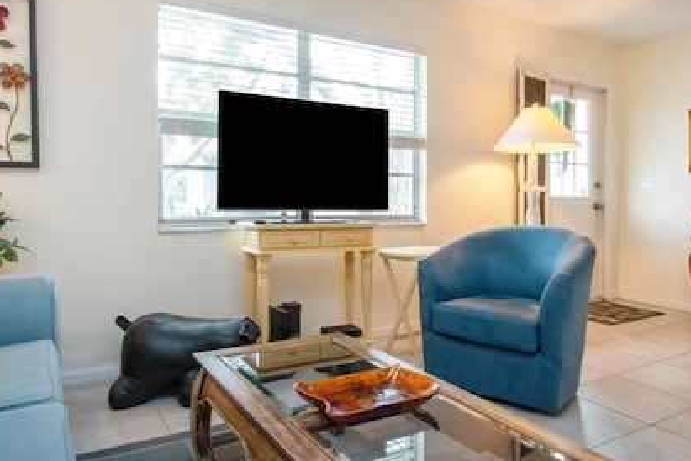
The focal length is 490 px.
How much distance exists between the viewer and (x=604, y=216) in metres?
4.99

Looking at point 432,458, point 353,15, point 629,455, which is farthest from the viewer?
point 353,15

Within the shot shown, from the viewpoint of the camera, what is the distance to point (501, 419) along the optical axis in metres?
1.24

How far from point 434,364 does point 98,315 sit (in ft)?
5.79

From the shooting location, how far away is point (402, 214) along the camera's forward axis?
11.9 ft

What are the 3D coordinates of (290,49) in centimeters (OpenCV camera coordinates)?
(-36, -115, 308)

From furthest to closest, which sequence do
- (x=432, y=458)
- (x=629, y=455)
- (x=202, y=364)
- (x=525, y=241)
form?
(x=525, y=241), (x=629, y=455), (x=202, y=364), (x=432, y=458)

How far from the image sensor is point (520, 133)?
3176 millimetres

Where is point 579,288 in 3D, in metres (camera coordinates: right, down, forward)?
(1.03, 0.26, 2.27)

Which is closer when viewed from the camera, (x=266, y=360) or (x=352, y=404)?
(x=352, y=404)

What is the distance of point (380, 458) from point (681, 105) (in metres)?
4.83

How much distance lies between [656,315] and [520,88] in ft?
7.42

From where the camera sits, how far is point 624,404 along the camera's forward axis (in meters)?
2.43

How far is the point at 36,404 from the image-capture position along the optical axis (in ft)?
3.98

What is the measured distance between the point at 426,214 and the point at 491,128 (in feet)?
3.15

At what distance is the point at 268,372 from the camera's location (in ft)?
5.08

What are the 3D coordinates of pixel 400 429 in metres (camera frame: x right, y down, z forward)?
(0.14, 0.51, 1.26)

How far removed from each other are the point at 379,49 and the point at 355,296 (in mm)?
1720

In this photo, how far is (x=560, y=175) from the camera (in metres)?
4.71

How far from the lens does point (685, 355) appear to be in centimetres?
325

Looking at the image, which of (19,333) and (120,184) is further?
(120,184)

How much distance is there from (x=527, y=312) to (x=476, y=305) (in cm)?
23
